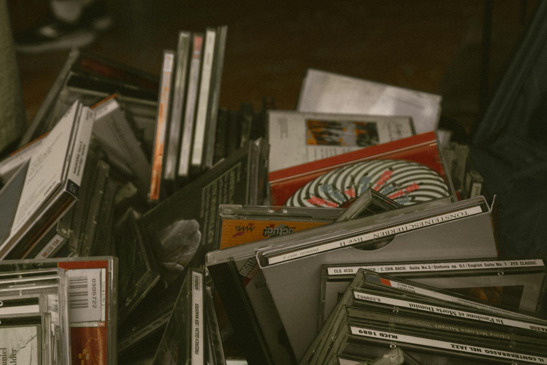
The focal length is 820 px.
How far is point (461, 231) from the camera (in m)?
0.521
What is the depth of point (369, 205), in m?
0.540
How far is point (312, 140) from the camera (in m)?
0.730
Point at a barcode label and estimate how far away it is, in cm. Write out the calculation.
Position in the image: (86, 294)
Opposite edges: (85, 269), (87, 321)
Apparent span = √((87 − 85)² + (321 − 269)²) = 52 px
True span ≈ 3.5 cm
Depth = focal length × true span ÷ apparent span = 820 × 3.5 ÷ 52 = 55.2 cm
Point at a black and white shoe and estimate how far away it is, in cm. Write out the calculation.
Position in the image: (67, 22)
Opposite edges: (17, 50), (103, 2)
Apparent span = √((103 − 17)² + (50 − 2)²) = 98 px
True span ≈ 17.2 cm
Depth = focal length × true span ÷ apparent span = 820 × 17.2 ÷ 98 = 143.9 cm
